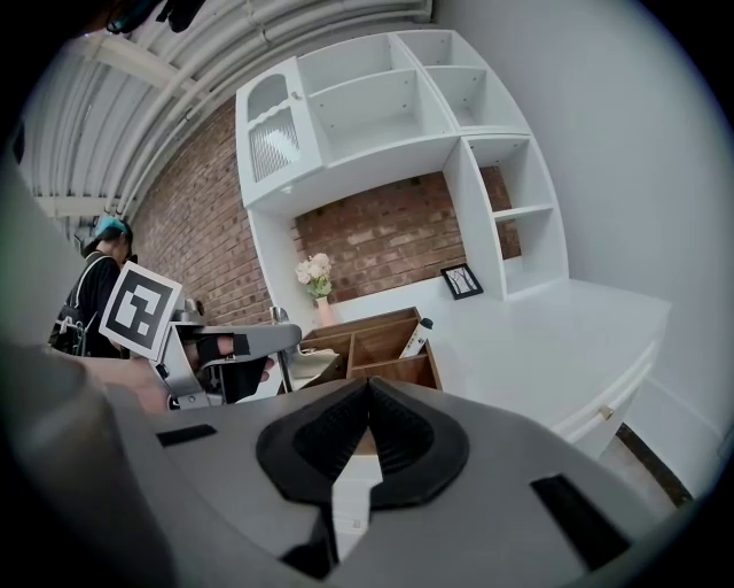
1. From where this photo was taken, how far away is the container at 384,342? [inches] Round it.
9 in
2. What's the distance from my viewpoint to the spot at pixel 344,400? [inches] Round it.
3 in
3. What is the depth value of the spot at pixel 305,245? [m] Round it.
0.80 m
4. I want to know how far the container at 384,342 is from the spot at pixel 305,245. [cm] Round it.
72 cm
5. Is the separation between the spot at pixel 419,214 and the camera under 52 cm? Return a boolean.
False
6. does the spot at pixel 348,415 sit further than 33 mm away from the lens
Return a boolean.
True
